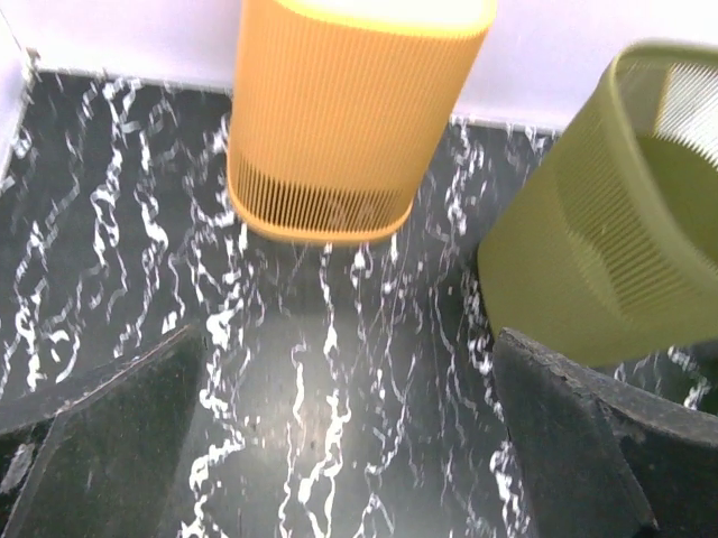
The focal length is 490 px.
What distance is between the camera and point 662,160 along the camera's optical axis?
53.7 centimetres

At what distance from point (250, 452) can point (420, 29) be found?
41.9cm

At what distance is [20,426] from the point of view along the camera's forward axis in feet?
0.230

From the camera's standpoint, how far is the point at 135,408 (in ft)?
0.322

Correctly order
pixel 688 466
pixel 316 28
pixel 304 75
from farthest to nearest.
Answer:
pixel 304 75
pixel 316 28
pixel 688 466

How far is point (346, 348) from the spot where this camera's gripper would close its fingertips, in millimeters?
417

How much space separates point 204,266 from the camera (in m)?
0.563

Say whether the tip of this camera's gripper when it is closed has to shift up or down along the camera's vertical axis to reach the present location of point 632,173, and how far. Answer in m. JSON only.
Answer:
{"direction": "up", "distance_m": 0.092}

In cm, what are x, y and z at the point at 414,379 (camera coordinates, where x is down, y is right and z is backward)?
(12.8, 6.4, -56.2)

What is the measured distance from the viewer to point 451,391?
566 millimetres

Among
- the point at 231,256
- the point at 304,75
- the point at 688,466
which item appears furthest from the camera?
the point at 231,256

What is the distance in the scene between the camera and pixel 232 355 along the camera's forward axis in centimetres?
52.8

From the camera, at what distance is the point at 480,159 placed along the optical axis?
729mm

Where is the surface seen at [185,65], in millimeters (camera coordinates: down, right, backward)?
(-278, -236, -658)

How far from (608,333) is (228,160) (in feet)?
1.467

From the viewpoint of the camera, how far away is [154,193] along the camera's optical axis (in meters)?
0.588

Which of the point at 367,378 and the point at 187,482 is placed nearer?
the point at 187,482

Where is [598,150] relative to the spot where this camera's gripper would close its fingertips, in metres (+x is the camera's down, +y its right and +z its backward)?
(-0.118, 0.202, -0.253)

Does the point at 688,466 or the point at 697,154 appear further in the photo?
the point at 697,154

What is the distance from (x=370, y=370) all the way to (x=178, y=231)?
27.9cm

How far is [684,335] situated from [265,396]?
1.317 feet

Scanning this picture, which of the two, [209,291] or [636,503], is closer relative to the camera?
[636,503]

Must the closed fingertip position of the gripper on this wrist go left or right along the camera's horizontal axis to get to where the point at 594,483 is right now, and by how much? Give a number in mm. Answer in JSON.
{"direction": "right", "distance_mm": 48}

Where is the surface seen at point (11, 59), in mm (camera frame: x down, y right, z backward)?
(-265, -439, -603)

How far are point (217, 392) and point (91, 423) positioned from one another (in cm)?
45.2

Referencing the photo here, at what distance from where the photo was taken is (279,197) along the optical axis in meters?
0.534

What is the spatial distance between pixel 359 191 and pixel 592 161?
22.7 cm
